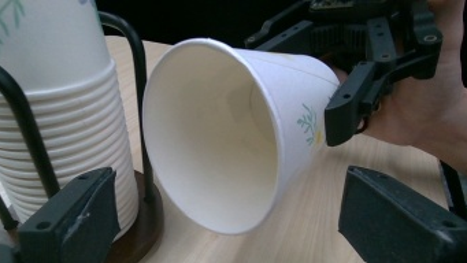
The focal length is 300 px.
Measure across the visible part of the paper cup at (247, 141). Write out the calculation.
Actual span ≈ 7.2 cm
Edge pixels: (144, 123), (312, 153)
Span in pixels = √((312 - 144)² + (153 - 123)²) = 171 px
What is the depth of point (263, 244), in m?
0.199
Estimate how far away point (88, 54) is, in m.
0.127
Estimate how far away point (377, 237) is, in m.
0.068
